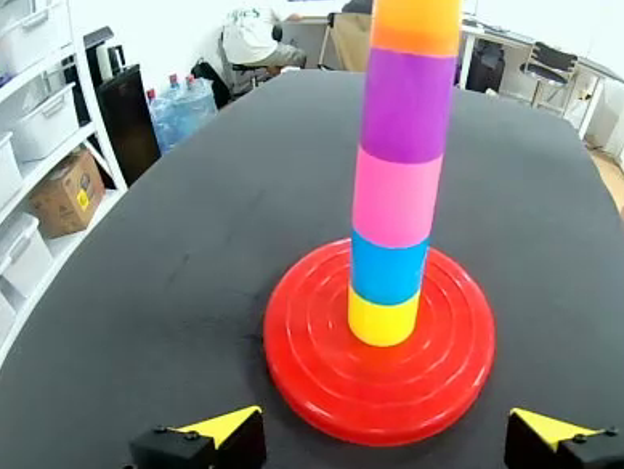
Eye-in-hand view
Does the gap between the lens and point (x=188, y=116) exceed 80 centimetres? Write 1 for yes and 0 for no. 1
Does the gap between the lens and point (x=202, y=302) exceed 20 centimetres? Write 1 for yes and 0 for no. 1
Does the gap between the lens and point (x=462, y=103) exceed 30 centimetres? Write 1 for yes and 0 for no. 1
